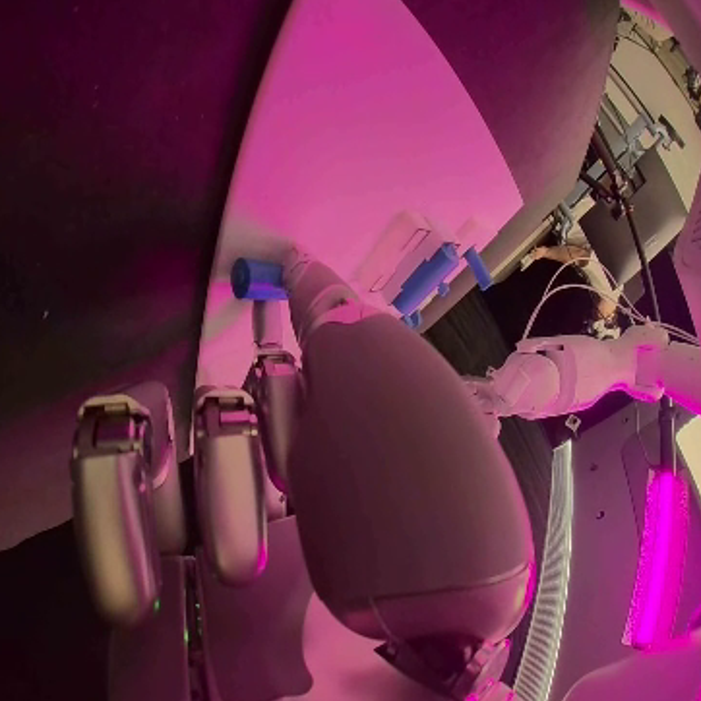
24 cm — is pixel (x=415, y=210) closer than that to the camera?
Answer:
yes
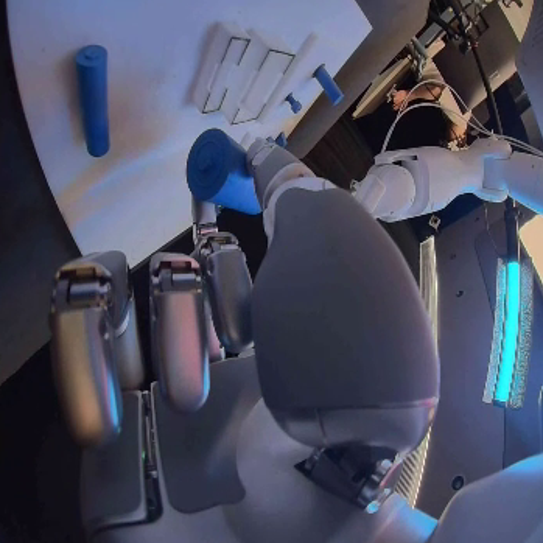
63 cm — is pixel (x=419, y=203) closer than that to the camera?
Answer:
yes
